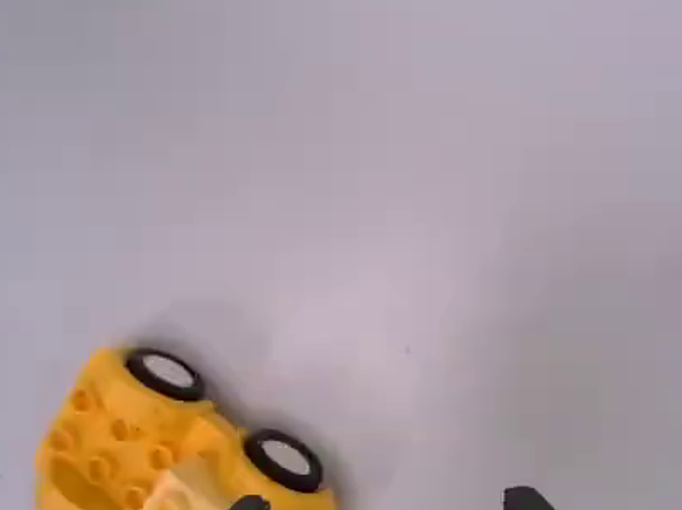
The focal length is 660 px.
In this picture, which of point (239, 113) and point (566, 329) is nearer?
point (566, 329)

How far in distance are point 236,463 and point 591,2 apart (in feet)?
0.581

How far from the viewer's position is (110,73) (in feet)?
0.806

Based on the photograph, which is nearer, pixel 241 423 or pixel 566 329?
pixel 566 329

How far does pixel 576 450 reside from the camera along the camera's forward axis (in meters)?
0.197

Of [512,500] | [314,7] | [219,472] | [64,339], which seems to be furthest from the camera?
[64,339]

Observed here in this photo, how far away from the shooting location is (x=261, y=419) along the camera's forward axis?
22.6 cm

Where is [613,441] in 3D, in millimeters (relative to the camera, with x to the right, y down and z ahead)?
(83, 57, 194)

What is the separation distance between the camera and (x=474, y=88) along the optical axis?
0.688 ft

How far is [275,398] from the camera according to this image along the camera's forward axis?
0.224 meters

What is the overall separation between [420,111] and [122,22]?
0.374 feet

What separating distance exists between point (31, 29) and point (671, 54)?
223mm

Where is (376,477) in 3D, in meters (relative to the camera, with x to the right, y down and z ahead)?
(0.012, 0.073, 0.214)

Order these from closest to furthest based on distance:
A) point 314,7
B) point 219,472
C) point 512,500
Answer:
point 512,500
point 219,472
point 314,7

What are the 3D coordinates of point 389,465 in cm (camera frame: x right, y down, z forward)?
(1.6, 6.9, 21.3)

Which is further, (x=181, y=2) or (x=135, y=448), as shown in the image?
(x=181, y=2)

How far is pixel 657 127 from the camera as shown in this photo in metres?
0.194

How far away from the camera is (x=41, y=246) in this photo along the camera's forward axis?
9.90 inches

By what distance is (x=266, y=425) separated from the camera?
22.5cm

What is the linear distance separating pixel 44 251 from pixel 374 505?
0.151m

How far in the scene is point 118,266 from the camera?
24.2 centimetres

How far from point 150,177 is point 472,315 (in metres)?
0.123

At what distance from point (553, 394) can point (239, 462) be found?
0.321 ft
